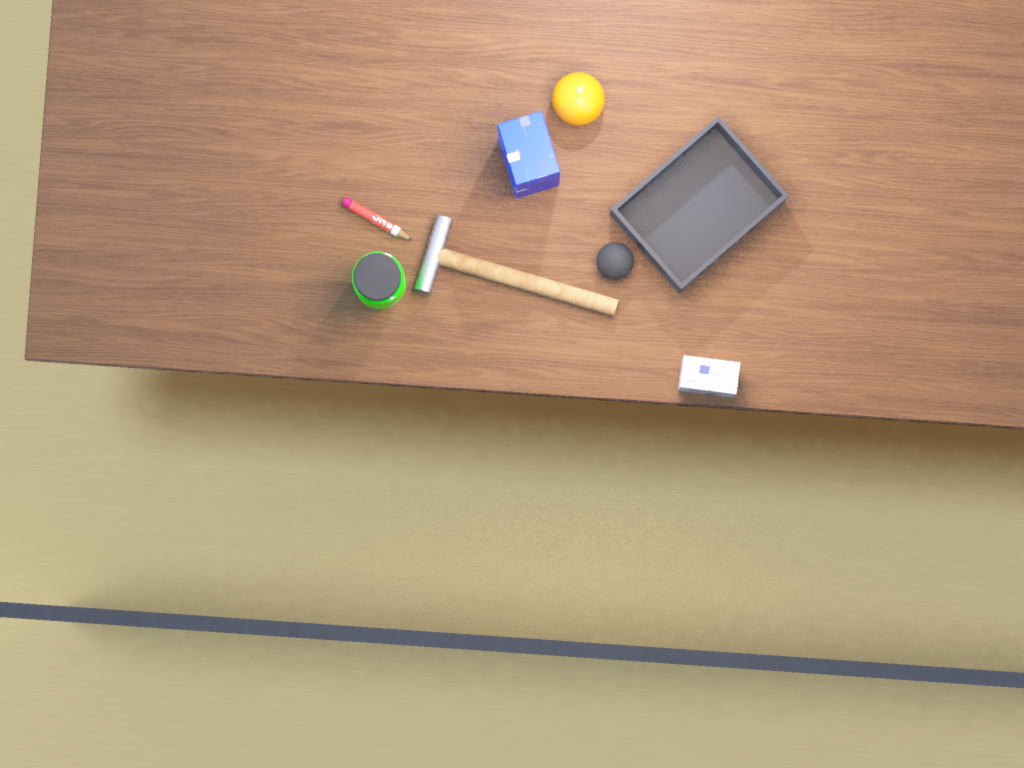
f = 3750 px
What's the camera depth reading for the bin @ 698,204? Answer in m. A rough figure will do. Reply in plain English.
The estimated depth of the bin @ 698,204 from the camera is 5.4m.
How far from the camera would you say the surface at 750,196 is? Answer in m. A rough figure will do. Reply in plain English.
The depth of the surface at 750,196 is 5.4m.
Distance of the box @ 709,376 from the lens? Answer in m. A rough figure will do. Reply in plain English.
The box @ 709,376 lies at roughly 5.3m from the camera.
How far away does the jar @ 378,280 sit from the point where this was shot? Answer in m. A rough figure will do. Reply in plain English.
The z-distance from the camera to the jar @ 378,280 is 5.3m.
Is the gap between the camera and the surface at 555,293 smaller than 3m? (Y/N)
N
